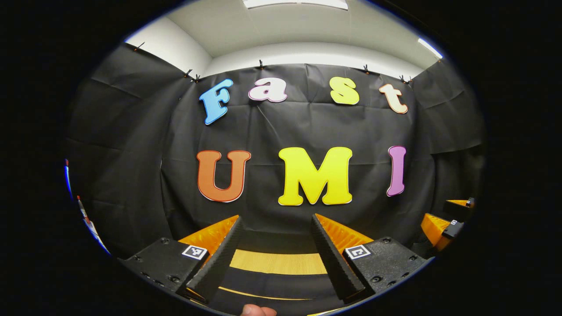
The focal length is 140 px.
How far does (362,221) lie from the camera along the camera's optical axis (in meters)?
0.579

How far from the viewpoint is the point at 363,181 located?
0.620 metres

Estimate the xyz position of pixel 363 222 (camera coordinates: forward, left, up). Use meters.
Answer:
(0.577, -0.439, -0.373)

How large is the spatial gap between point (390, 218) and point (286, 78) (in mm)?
1146

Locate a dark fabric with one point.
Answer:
[272, 283]

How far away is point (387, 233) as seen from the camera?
490 millimetres

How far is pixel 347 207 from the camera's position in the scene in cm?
61.7

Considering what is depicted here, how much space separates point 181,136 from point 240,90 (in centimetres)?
51.1

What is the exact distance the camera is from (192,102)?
80.5 cm

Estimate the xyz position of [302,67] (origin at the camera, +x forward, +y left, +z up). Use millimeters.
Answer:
(792, -161, 757)

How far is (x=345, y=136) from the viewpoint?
0.672 m

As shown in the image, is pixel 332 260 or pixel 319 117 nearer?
pixel 332 260

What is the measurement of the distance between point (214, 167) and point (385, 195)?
0.924m

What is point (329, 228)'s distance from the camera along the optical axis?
11.2cm

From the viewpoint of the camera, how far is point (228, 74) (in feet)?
2.794

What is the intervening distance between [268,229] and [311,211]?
0.237m

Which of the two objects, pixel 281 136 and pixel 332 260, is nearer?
pixel 332 260

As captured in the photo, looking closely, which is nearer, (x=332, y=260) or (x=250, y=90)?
(x=332, y=260)

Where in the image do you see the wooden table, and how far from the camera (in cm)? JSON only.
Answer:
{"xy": [276, 262], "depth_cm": 46.7}
